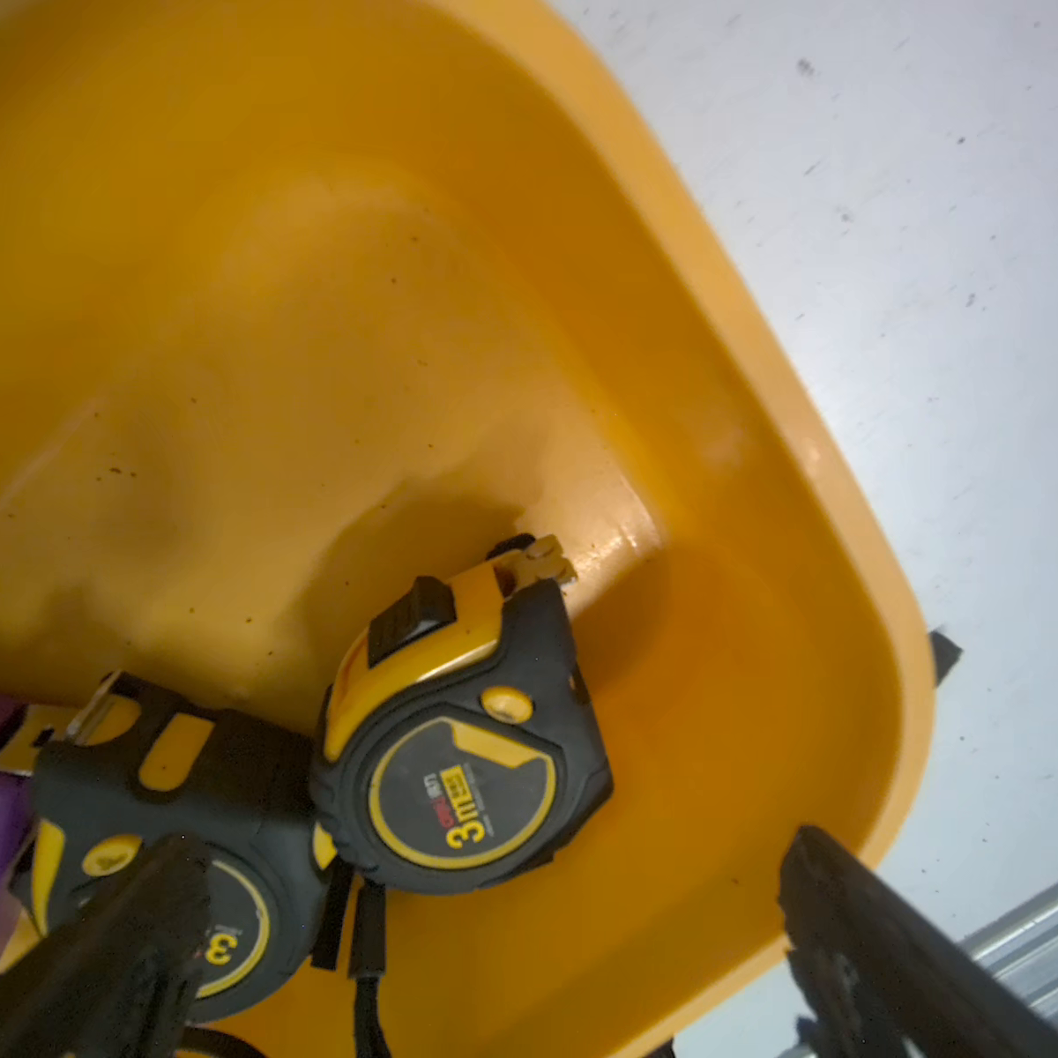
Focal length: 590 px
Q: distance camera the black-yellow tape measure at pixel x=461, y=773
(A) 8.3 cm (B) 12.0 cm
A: (B)
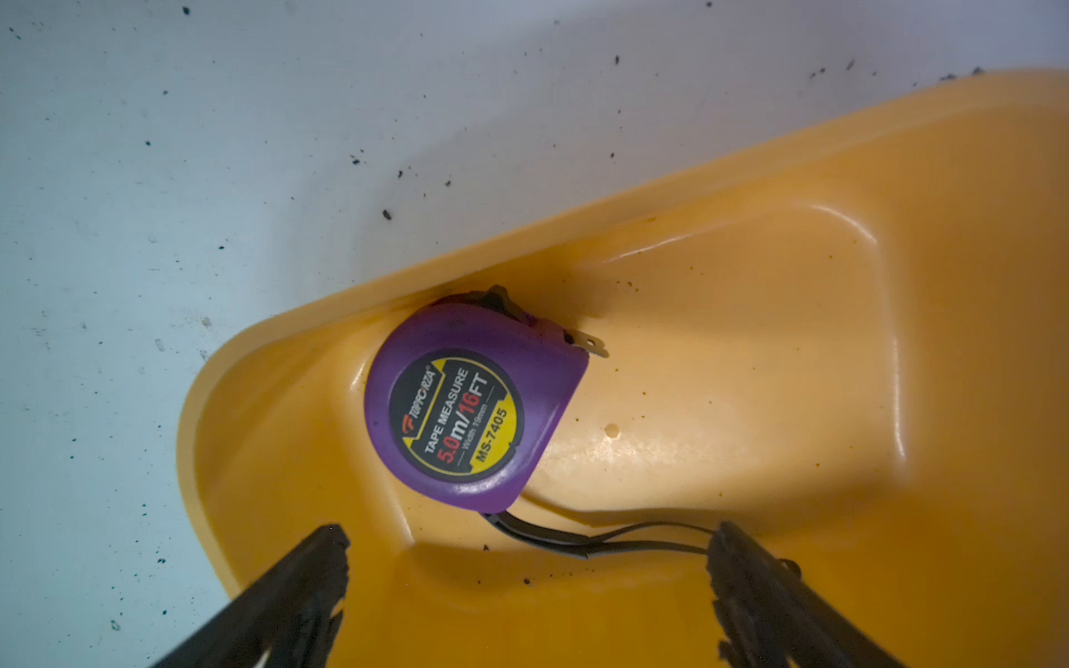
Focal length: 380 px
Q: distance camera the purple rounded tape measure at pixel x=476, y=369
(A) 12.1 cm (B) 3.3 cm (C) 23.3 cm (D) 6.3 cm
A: (A)
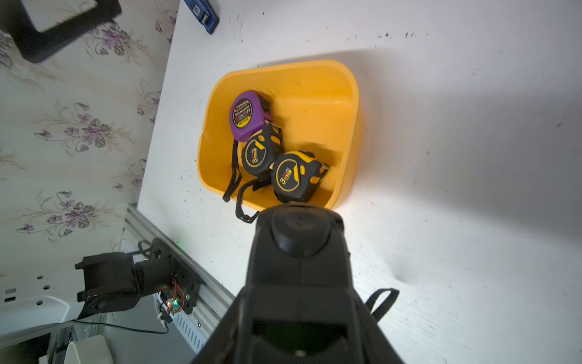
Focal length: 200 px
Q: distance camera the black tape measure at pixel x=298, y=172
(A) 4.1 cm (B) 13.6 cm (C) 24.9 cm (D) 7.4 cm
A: (C)
